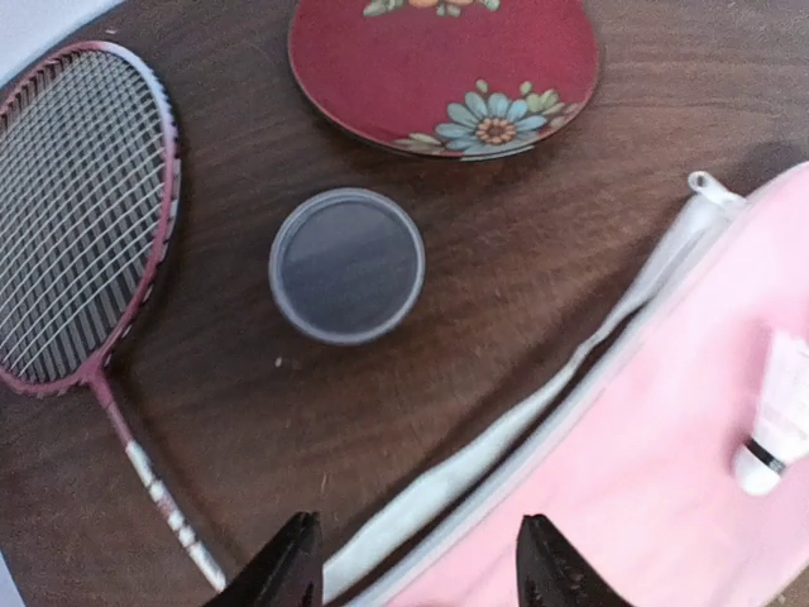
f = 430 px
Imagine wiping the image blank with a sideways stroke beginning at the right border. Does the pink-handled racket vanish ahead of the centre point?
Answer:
no
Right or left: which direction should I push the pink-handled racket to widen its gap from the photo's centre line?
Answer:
left
